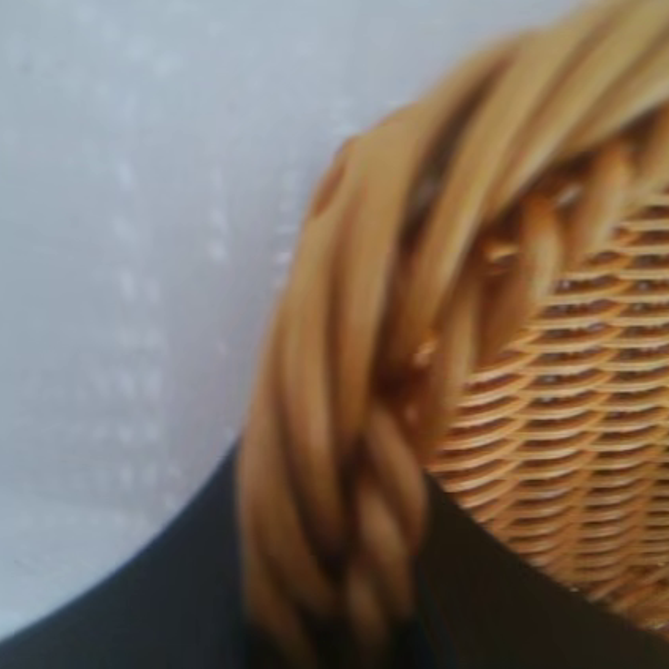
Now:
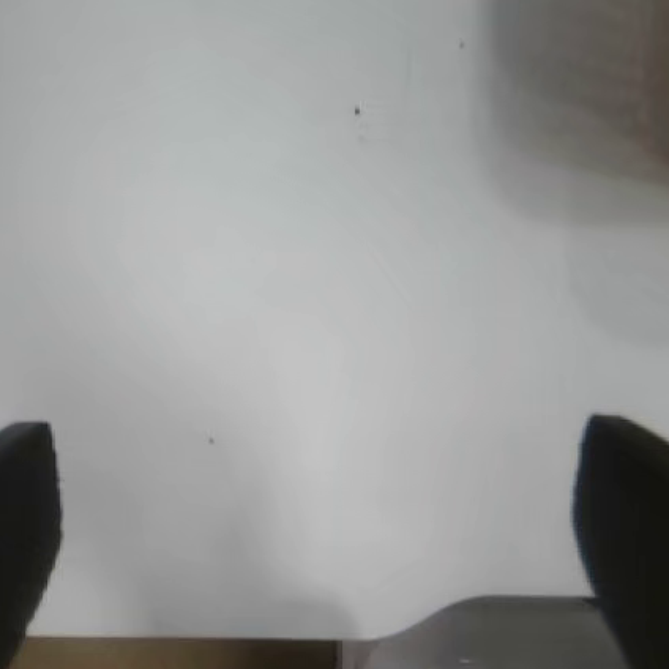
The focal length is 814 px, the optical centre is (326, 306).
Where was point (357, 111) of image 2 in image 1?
out of view
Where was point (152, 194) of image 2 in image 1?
out of view
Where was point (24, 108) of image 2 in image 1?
out of view
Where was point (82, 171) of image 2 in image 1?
out of view
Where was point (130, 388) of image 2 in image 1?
out of view
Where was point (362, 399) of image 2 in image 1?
out of view
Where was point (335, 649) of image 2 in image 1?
out of view
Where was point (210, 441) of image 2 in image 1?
out of view
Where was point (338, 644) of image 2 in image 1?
out of view
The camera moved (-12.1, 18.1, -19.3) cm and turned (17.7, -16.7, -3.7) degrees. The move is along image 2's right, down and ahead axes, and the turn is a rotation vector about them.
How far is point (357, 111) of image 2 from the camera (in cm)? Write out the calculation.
In image 1: out of view, so can't triangulate
Depth by eye ≈ 35.6 cm
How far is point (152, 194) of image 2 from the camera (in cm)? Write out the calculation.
In image 1: out of view, so can't triangulate
Depth by eye ≈ 35.7 cm
